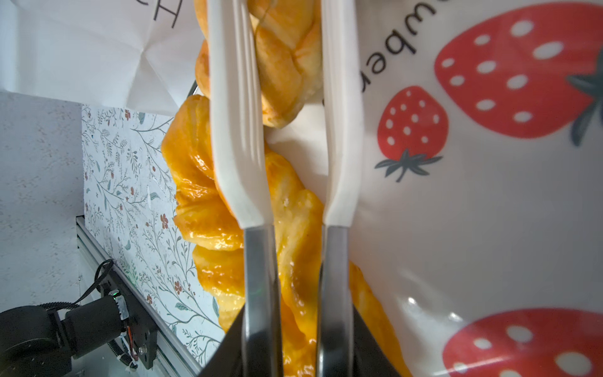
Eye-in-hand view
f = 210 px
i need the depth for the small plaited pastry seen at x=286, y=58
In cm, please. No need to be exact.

9 centimeters, roughly.

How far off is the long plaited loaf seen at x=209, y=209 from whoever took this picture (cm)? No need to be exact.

It's 14 centimeters away.

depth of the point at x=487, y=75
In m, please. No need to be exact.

About 0.09 meters.

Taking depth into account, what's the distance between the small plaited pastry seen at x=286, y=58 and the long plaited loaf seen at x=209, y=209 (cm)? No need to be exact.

Best guess: 10 centimeters.

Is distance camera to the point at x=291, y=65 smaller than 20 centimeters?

Yes

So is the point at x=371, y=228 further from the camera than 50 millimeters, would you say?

Yes

